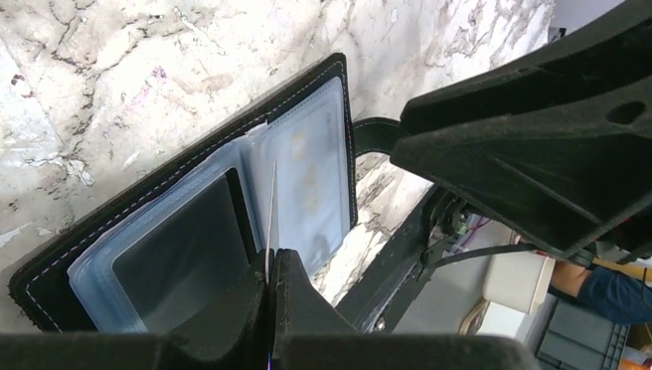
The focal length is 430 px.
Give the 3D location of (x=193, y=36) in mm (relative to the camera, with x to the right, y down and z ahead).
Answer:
(-41, -46, 132)

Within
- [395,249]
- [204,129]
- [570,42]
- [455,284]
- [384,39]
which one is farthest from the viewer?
[455,284]

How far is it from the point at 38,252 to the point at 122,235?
0.86 inches

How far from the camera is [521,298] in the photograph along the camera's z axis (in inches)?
27.93

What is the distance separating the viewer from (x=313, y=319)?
0.083 meters

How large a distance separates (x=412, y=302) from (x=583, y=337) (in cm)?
243.3

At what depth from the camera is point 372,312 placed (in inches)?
13.58

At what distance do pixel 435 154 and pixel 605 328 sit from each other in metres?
2.778

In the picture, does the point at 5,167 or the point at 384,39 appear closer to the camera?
the point at 5,167

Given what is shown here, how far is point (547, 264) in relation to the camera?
2.372 feet

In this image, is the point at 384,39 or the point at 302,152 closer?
the point at 302,152

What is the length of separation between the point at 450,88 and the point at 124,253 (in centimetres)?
14.4

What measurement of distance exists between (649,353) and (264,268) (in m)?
2.892

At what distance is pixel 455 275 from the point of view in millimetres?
569

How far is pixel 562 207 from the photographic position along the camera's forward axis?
0.578 feet

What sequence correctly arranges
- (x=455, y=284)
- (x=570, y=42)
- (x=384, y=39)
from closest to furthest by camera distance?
(x=570, y=42)
(x=384, y=39)
(x=455, y=284)

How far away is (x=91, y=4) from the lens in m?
0.104

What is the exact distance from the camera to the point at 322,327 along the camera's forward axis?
7.9cm

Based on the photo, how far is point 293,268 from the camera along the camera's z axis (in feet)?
0.391

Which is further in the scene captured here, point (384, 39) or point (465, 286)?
point (465, 286)

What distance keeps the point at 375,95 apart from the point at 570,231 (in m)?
0.118

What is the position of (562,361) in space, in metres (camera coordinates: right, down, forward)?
(1.237, 0.929, 2.295)

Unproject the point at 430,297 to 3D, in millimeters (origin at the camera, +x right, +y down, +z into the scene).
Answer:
(118, 128, 491)
